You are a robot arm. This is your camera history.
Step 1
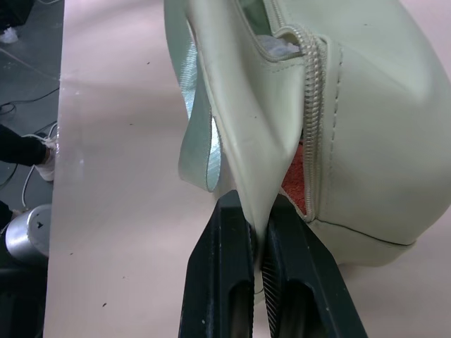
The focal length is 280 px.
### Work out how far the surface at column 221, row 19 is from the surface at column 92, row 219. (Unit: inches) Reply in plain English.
The surface at column 92, row 219 lies at a distance from the surface at column 221, row 19 of about 7.8 inches.

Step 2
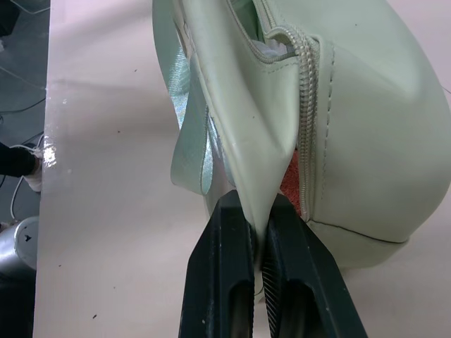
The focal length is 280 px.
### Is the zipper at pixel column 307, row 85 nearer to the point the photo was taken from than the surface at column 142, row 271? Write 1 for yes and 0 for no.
1

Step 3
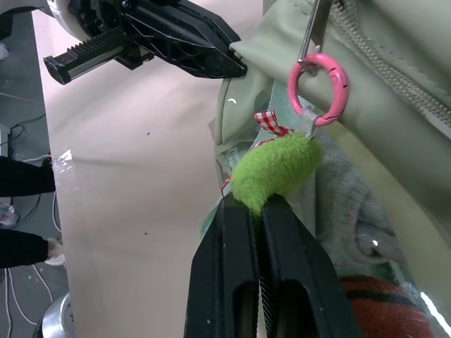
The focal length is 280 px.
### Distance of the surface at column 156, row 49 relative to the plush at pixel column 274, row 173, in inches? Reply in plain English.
The plush at pixel column 274, row 173 and the surface at column 156, row 49 are 4.2 inches apart.

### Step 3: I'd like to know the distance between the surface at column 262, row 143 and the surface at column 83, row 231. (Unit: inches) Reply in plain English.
The straight-line distance between the surface at column 262, row 143 and the surface at column 83, row 231 is 9.2 inches.

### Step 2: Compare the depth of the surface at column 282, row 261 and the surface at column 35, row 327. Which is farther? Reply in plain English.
Out of the surface at column 282, row 261 and the surface at column 35, row 327, the one further from the camera is the surface at column 35, row 327.

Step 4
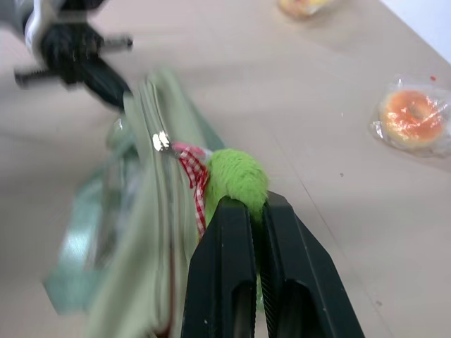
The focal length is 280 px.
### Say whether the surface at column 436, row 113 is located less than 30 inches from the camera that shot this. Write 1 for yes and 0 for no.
1

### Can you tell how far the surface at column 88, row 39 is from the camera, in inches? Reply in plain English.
The surface at column 88, row 39 appears at a camera distance of 10.9 inches.

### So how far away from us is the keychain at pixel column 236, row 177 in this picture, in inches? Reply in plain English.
Along the camera's viewing axis, the keychain at pixel column 236, row 177 is 3.4 inches out.

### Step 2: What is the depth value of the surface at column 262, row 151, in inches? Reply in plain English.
The distance from the camera to the surface at column 262, row 151 is 2.9 inches.

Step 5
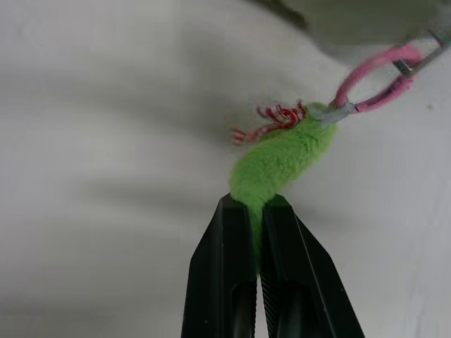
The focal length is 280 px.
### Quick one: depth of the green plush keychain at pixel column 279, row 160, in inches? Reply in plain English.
The range from the camera to the green plush keychain at pixel column 279, row 160 is 3.3 inches.

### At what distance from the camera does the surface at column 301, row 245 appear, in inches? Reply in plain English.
Seen from the camera, the surface at column 301, row 245 lies at a depth of 2.7 inches.

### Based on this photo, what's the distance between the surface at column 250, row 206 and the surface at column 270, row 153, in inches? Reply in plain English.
Taking depth into account, the surface at column 250, row 206 and the surface at column 270, row 153 are 0.7 inches apart.

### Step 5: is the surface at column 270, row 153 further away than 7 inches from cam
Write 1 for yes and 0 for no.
0

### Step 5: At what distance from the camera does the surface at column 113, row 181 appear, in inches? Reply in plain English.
The surface at column 113, row 181 is at a depth of 4.8 inches.

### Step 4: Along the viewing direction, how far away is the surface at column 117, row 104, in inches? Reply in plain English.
The surface at column 117, row 104 is at a depth of 10.6 inches.

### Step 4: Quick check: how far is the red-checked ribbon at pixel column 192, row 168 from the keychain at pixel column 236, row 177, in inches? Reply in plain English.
A string stretched from the red-checked ribbon at pixel column 192, row 168 to the keychain at pixel column 236, row 177 would measure 1.4 inches.

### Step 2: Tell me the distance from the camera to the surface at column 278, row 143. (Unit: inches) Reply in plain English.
The surface at column 278, row 143 lies at roughly 3.0 inches from the camera.

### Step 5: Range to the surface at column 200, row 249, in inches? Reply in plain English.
Seen from the camera, the surface at column 200, row 249 lies at a depth of 2.7 inches.

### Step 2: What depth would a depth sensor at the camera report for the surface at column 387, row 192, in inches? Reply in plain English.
The surface at column 387, row 192 sits 3.7 inches from the camera.

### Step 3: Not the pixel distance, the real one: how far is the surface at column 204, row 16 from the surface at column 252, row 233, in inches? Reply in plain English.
The distance separating the surface at column 204, row 16 and the surface at column 252, row 233 is roughly 4.3 inches.

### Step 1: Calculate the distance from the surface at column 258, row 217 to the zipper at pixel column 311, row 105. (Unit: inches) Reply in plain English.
The distance of the surface at column 258, row 217 from the zipper at pixel column 311, row 105 is about 1.4 inches.

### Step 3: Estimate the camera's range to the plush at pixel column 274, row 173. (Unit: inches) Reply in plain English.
The camera is separated from the plush at pixel column 274, row 173 by 3.1 inches.

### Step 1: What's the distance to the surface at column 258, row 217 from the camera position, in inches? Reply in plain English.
Seen from the camera, the surface at column 258, row 217 lies at a depth of 2.8 inches.

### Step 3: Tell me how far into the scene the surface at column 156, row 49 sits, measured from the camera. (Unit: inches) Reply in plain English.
The distance between the lens and the surface at column 156, row 49 is 5.8 inches.

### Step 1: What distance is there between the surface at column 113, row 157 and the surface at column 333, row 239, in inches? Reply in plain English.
The straight-line distance between the surface at column 113, row 157 and the surface at column 333, row 239 is 8.4 inches.

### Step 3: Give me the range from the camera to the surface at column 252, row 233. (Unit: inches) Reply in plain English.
The range from the camera to the surface at column 252, row 233 is 2.8 inches.

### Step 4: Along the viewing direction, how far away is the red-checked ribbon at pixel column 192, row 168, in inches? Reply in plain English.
The camera is separated from the red-checked ribbon at pixel column 192, row 168 by 4.6 inches.

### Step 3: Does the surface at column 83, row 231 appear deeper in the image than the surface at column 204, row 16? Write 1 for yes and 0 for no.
1

